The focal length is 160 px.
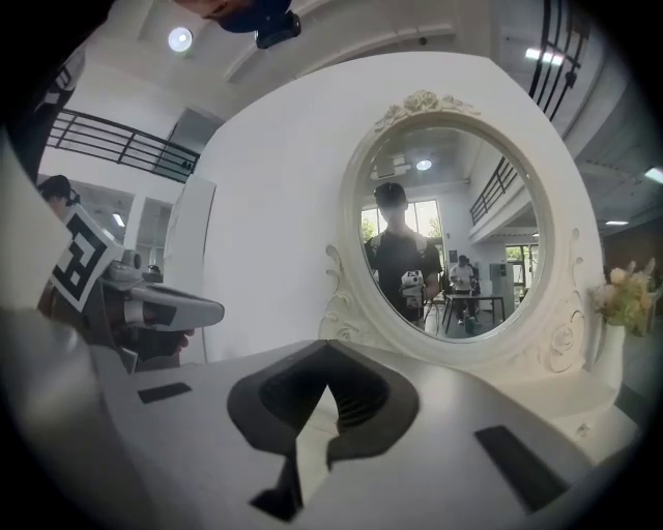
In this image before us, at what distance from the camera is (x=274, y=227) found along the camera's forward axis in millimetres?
582

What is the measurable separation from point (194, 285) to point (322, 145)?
4.197 feet

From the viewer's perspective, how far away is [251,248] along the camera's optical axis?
0.663 metres

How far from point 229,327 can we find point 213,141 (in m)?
2.919

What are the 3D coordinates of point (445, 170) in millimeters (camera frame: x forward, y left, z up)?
(294, -277, 222)

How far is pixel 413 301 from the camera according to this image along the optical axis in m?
0.299

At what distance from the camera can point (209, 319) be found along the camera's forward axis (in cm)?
13.7

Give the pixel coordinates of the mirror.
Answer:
(456, 228)

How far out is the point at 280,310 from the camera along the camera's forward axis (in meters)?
0.537

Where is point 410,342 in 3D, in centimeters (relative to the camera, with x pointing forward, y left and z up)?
(26.9, -15.8, -15.8)

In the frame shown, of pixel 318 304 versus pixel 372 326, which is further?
pixel 318 304

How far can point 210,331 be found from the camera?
0.892 m

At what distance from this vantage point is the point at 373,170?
0.374 meters

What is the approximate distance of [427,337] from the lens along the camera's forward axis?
26.7cm

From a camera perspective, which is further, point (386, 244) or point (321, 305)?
point (321, 305)

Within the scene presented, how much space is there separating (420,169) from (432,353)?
416 millimetres

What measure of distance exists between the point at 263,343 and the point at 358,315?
0.466 m
